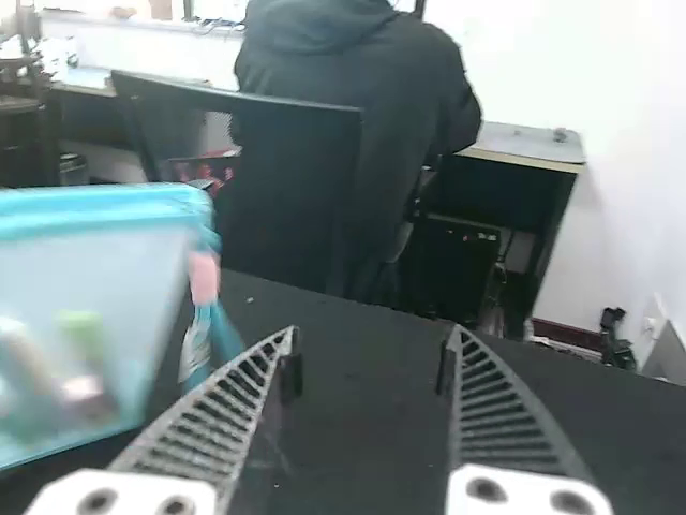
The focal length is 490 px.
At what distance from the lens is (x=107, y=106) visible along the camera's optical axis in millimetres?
2216

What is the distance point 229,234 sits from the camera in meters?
0.929

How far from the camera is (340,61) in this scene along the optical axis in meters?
0.838

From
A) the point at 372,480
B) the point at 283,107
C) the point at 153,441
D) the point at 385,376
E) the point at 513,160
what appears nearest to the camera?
the point at 153,441

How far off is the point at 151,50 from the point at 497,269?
184.3 cm

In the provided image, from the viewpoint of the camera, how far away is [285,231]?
0.909 meters

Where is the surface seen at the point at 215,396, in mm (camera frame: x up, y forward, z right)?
(-30, 100, -25)

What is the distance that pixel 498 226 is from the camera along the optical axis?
5.999ft

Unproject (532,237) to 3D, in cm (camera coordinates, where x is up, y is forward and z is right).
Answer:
(5.5, 187.3, 75.0)

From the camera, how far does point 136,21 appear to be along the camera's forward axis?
2.236 m

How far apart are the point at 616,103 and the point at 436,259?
803 millimetres

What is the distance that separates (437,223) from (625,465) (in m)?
1.458

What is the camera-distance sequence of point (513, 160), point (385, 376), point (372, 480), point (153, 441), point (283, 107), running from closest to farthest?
point (153, 441) < point (372, 480) < point (385, 376) < point (283, 107) < point (513, 160)

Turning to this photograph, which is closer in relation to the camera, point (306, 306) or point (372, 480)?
point (372, 480)

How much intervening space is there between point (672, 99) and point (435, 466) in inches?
65.14

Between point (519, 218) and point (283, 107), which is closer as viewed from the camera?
point (283, 107)

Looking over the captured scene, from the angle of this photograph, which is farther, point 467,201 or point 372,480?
point 467,201

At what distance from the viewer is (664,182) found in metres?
1.599

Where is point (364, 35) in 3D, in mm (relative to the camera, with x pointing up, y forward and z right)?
(367, 829, 47)

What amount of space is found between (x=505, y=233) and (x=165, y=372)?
1.671 m

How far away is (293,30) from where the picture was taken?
0.831 m

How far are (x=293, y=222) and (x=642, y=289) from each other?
1416 millimetres

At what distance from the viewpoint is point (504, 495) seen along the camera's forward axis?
0.074 metres
